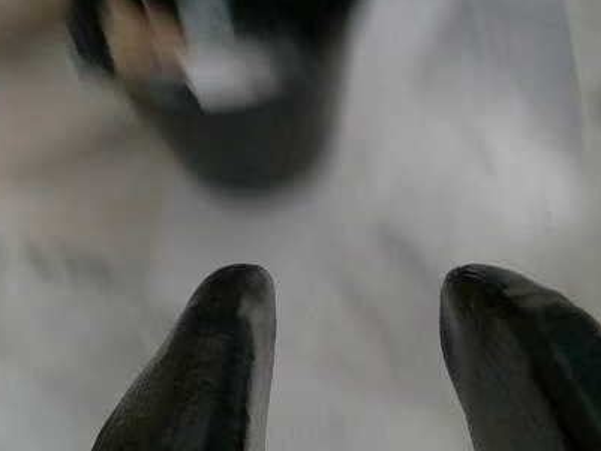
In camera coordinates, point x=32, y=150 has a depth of 835 mm.
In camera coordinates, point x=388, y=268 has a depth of 705 mm.
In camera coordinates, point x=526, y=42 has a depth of 868 mm.
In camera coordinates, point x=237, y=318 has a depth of 71 mm.
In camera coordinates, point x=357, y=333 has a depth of 672 mm.
